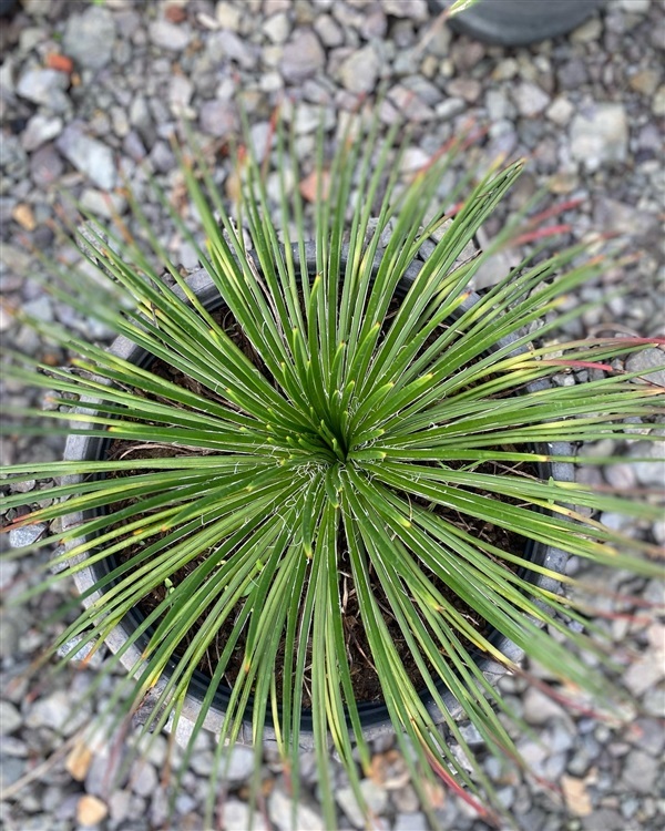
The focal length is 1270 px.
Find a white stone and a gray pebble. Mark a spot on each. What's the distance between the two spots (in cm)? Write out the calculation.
White stone: pixel (600, 135), depth ≈ 80.7 cm
Gray pebble: pixel (90, 37), depth ≈ 81.0 cm
Offset across the image ≈ 33.1 cm
Depth offset = 81.0 − 80.7 = 0.3 cm
Total distance = √(offset across the image² + depth offset²) = √(33.1² + 0.3²) = 33.1 cm
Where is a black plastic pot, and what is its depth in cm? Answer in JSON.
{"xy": [197, 687], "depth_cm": 57.6}
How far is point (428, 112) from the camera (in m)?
0.81
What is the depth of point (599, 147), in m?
0.81
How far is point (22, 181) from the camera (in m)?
0.81
